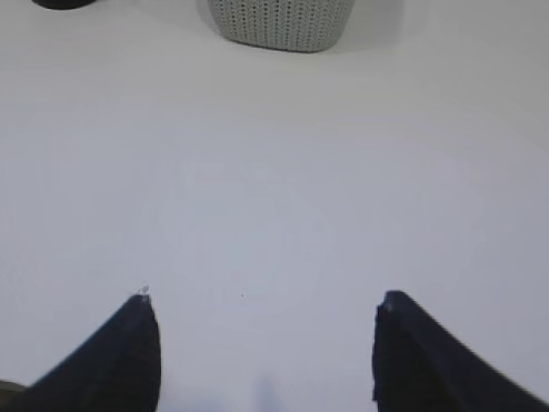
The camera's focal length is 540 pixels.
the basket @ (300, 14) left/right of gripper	Right
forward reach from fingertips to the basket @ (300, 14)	0.41 m
